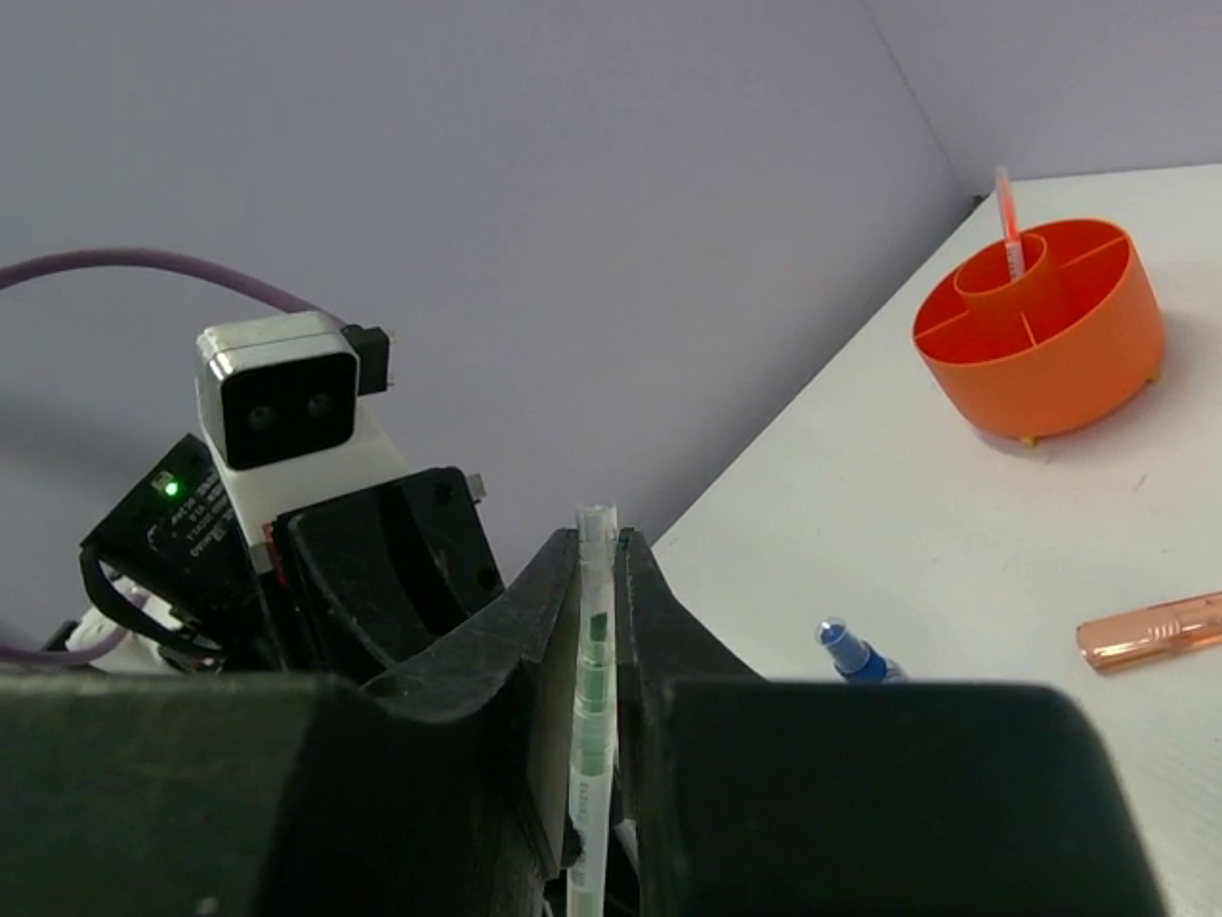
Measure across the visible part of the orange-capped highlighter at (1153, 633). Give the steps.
Physical size ~ 2.5 cm
Edge pixels: (1147, 609), (1159, 657)
Size in the image = sqrt((1159 - 1147)**2 + (657 - 609)**2) = 49 px
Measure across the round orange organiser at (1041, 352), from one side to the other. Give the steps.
Physical size ~ 11.0 cm
Edge pixels: (1018, 279), (1080, 427)
Size in the image = sqrt((1080 - 1018)**2 + (427 - 279)**2) = 160 px
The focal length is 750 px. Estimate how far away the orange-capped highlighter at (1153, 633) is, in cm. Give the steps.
Distance from the camera = focal length * physical size / size in the image = 750 * 2.5 / 49 = 38.3 cm
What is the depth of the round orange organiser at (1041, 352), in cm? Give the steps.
Distance from the camera = focal length * physical size / size in the image = 750 * 11.0 / 160 = 51.6 cm
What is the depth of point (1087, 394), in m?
0.49
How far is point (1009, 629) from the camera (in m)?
0.46
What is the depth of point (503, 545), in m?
0.77
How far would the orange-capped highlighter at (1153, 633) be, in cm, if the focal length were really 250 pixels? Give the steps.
Distance from the camera = focal length * physical size / size in the image = 250 * 2.5 / 49 = 12.8 cm
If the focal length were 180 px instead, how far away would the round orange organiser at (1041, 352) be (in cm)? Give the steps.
Distance from the camera = focal length * physical size / size in the image = 180 * 11.0 / 160 = 12.4 cm
